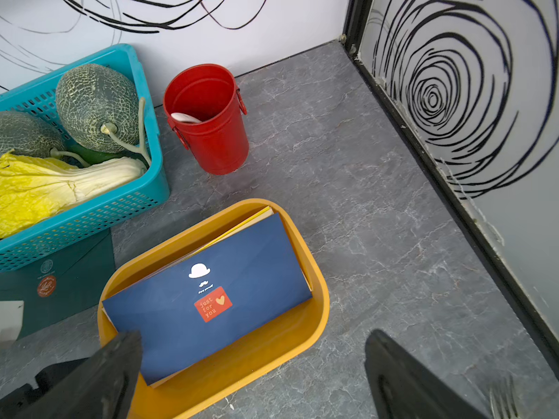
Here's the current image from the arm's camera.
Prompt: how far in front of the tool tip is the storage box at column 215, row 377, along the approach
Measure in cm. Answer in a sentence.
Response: That'd be 9.1cm.

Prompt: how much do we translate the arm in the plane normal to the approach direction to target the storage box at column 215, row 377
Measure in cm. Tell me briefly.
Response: About 4.2cm to the left and 18.3cm down.

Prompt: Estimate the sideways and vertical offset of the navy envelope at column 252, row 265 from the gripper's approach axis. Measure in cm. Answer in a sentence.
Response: It's 0.1cm to the left and 9.1cm down.

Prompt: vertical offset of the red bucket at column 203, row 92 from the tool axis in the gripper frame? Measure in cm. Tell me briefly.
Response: 7.6cm up.

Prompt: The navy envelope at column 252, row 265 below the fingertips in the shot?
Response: No.

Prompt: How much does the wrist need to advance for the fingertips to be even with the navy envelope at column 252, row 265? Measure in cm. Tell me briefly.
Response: Close to 15.6cm.

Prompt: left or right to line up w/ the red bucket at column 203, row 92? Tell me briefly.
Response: The red bucket at column 203, row 92? left.

